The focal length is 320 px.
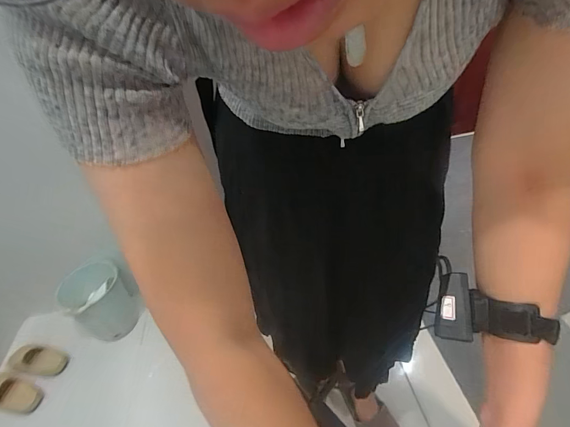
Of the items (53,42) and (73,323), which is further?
(73,323)

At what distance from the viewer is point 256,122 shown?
42.9 centimetres

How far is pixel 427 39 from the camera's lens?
0.245 meters

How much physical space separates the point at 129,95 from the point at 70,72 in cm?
3.4

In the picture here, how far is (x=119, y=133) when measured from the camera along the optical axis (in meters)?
0.196

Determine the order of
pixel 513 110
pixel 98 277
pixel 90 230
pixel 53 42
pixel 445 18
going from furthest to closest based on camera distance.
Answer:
pixel 90 230, pixel 98 277, pixel 513 110, pixel 445 18, pixel 53 42

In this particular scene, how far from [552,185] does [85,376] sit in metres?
1.478

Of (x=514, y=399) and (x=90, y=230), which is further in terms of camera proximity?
(x=90, y=230)

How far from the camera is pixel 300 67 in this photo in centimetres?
25.6

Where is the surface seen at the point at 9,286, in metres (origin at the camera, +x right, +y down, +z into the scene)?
(-0.891, 0.235, 0.981)

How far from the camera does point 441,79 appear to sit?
0.898ft

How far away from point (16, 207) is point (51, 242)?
25.7 cm

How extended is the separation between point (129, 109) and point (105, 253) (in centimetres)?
132.3

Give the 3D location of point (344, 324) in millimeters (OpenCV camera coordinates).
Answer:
(110, 209, 622)

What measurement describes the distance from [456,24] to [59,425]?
4.848 feet

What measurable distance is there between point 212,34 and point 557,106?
0.861 ft

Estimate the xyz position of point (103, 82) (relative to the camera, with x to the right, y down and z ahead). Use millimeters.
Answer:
(-109, -78, 186)

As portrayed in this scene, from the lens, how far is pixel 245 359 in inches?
9.62

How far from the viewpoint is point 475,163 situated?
0.355m

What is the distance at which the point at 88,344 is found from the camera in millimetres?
1250

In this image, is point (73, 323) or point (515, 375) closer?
point (515, 375)

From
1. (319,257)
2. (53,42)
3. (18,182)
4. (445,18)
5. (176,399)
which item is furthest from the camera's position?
(176,399)

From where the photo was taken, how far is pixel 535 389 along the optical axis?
30.7 cm
